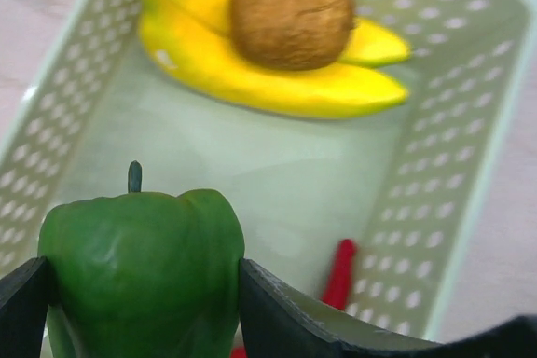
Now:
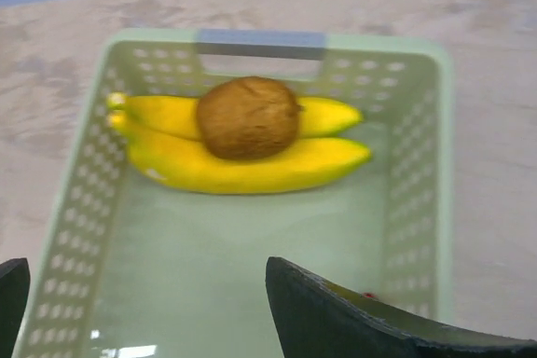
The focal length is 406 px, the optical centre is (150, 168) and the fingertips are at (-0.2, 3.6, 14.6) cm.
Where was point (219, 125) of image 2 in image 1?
[260, 17]
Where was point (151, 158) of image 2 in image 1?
[166, 38]
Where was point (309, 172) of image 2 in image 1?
[337, 102]
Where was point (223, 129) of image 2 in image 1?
[264, 23]
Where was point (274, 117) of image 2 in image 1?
[326, 24]
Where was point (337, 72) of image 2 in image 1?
out of view
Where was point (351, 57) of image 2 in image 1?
out of view
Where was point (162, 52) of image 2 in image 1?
out of view
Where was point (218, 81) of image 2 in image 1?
out of view
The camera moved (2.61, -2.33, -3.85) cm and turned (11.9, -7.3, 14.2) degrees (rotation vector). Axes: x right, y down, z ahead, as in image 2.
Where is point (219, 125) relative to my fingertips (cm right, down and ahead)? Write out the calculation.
Same point in image 1: (260, 17)
Lens distortion: small
With the camera's turn undone = (260, 17) rotated by (-11.9, 7.3, -14.2) degrees = (279, 75)
Disparity in x = 279 - 219 = 60 px
Pixels from centre = 279 - 150 = 129 px
Depth = (focal length × move right - pixels from centre × move ahead) / disparity = (406 × 2.61 - 129 × (-3.85)) / 60 = (1059.66 - (-496.65)) / 60 = 1556.31 / 60 = 25.9 cm
Right of the camera = (x - centre x) × depth / focal length = (219 - 150) × 25.9 / 406 = 4.4 cm
Down from the camera = (y - centre y) × depth / focal length = (125 - 168) × 25.9 / 406 = -2.7 cm
Offset = (right, down, depth) - fingertips = (4.4, -2.7, 25.9) - (-0.2, 3.6, 14.6) = (4.6, -6.3, 11.3) cm
Between the fingers? no
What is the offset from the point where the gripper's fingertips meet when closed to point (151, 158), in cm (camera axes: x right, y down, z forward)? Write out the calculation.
Same point in image 1: (166, 38)
Lens distortion: small
With the camera's turn undone = (166, 38) rotated by (-11.9, 7.3, -14.2) degrees = (195, 119)
Disparity in x = 195 - 151 = 44 px
Pixels from centre = 195 - 150 = 45 px
Depth = (focal length × move right - pixels from centre × move ahead) / disparity = (406 × 2.61 - 45 × (-3.85)) / 44 = (1059.66 - (-173.25)) / 44 = 1232.91 / 44 = 28.0 cm
Right of the camera = (x - centre x) × depth / focal length = (151 - 150) × 28.0 / 406 = 0.1 cm
Down from the camera = (y - centre y) × depth / focal length = (158 - 168) × 28.0 / 406 = -0.7 cm
Offset = (right, down, depth) - fingertips = (0.1, -0.7, 28.0) - (-0.2, 3.6, 14.6) = (0.3, -4.3, 13.4) cm
Between the fingers? no
